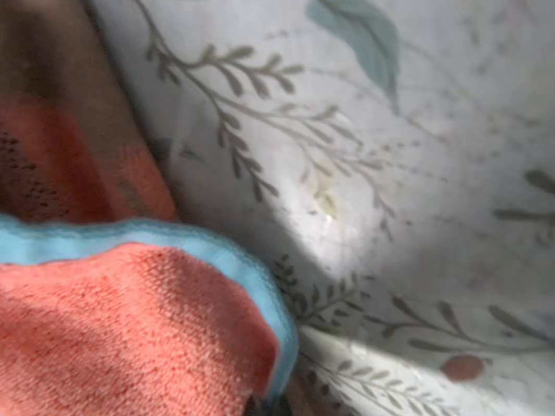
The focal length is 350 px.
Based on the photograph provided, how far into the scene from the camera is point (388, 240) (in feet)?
0.278

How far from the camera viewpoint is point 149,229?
8.8cm

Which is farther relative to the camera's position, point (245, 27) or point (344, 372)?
point (344, 372)

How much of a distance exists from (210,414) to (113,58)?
4.02 inches

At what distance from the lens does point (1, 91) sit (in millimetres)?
95

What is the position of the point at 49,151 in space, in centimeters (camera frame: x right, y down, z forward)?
(-6.6, -1.5, 10.0)

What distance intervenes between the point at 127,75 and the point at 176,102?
0.019 m

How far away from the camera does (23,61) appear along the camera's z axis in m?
0.097

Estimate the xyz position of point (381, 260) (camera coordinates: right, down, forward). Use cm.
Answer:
(2.6, 1.2, 8.8)

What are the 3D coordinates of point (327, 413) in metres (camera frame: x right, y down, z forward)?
(0.017, 0.067, 0.120)

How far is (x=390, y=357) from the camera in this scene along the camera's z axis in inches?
3.84

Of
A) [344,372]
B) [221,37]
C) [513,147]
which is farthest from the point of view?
[344,372]

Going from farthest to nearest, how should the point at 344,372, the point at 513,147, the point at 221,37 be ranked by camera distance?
the point at 344,372, the point at 221,37, the point at 513,147

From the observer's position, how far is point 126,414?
99mm

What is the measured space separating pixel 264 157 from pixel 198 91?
2.5cm

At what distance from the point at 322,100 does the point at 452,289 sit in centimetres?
5.1

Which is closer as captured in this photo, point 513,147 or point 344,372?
point 513,147

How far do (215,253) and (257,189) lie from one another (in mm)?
20

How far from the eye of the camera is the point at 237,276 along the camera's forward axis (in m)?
0.096

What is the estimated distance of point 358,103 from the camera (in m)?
0.076

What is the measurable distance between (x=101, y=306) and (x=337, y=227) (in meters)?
0.067

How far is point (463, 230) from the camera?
0.247ft
